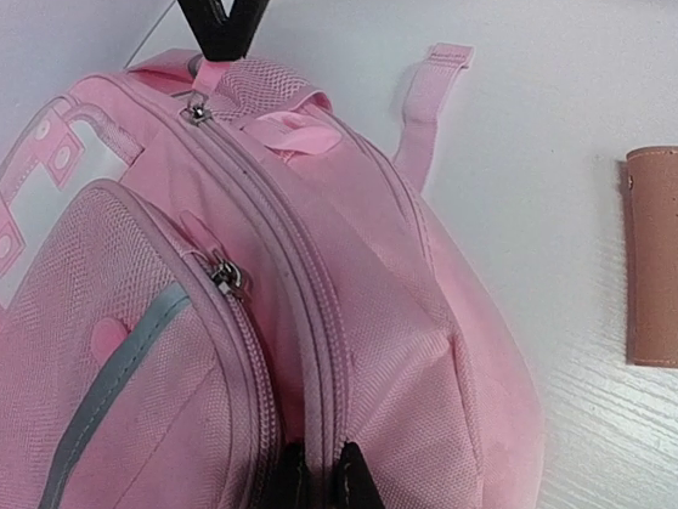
### how far away is the small brown leather-like case at <677, 254> from pixel <133, 292>
Round it. Tell me briefly.
Approximately 22 cm.

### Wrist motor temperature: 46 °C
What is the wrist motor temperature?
46 °C

### How far does pixel <141, 233> lie from the point of view of this shot? Round it. Tell me briefly.
13 cm.

### What's the distance to the small brown leather-like case at <677, 254> from the camera position? Round it. Tell me briefly.
14 cm or so.

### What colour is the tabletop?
The tabletop is white.

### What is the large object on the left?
A pink backpack

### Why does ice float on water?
Ice floats because it is less dense than liquid water.

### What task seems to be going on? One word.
Zipping

